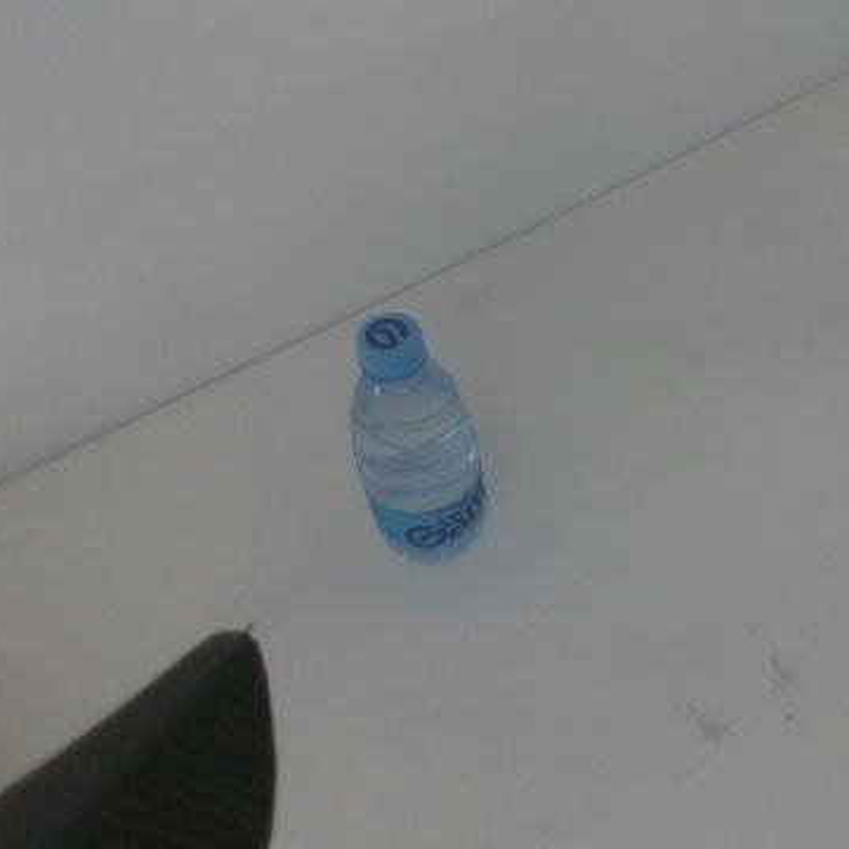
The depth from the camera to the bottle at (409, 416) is 52 centimeters.
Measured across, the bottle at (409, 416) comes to 6 centimeters.
